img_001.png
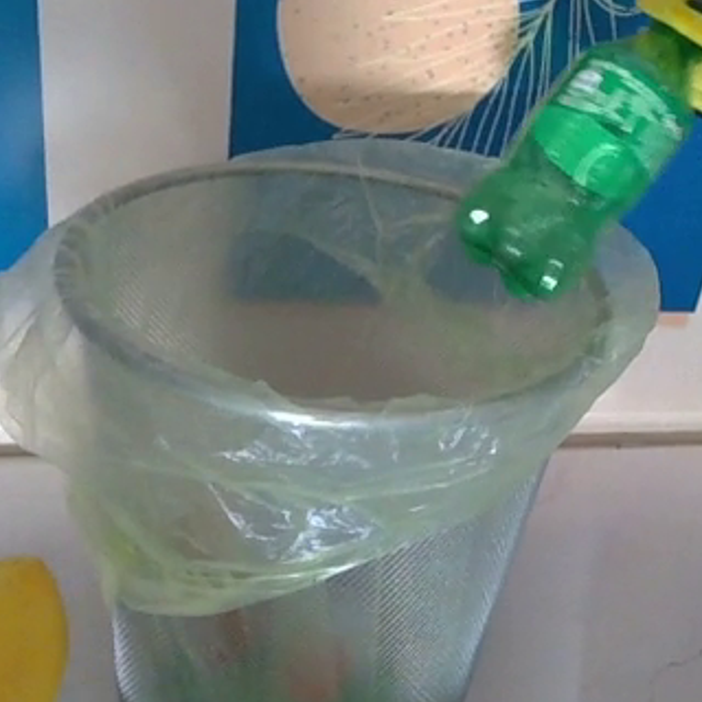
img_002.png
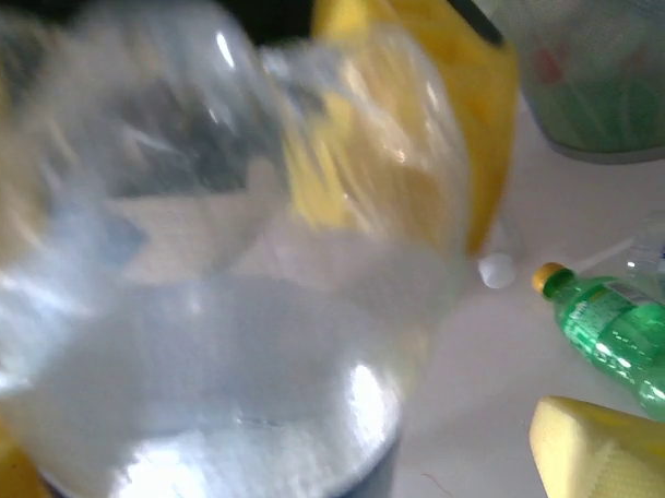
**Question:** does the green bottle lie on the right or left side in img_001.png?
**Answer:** right

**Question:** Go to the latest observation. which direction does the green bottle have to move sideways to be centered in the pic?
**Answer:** left

